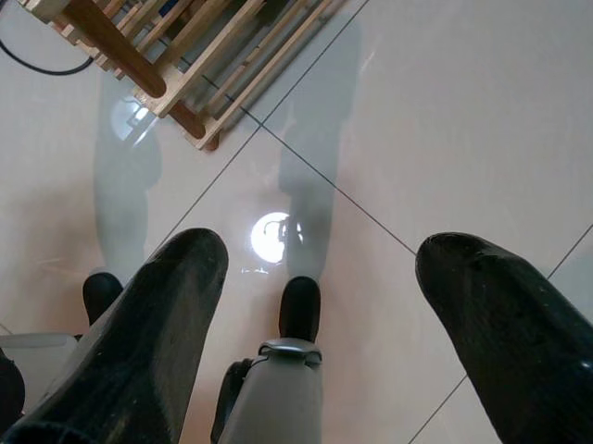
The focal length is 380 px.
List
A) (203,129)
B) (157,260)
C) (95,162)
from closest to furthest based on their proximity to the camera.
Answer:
1. (157,260)
2. (203,129)
3. (95,162)

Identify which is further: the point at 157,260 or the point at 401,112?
the point at 401,112

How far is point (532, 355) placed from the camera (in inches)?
2.44

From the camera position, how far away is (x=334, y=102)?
672 mm

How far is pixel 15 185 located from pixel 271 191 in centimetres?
48.4

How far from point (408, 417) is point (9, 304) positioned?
2.517 feet

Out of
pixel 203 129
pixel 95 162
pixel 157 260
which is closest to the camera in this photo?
pixel 157 260

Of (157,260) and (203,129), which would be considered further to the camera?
(203,129)

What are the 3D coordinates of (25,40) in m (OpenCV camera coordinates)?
(-0.498, -0.328, 0.685)

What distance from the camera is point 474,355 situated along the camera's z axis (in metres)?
0.08

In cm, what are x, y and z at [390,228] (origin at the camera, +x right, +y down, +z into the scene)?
(17.3, 2.1, 67.0)

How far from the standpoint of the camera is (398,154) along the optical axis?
0.66m

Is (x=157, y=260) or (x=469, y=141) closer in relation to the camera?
(x=157, y=260)

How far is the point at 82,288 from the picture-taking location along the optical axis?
694 mm

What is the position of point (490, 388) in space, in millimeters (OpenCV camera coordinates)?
(40, 35, 75)

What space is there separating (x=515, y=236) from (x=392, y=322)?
0.27m

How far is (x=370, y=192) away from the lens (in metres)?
0.66

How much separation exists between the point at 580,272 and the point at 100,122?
917 mm

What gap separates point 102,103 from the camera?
0.69 meters

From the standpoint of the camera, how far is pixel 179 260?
0.08 meters

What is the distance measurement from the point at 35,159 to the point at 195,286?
783 mm

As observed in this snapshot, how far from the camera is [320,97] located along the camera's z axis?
673mm

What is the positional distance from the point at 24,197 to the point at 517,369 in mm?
838
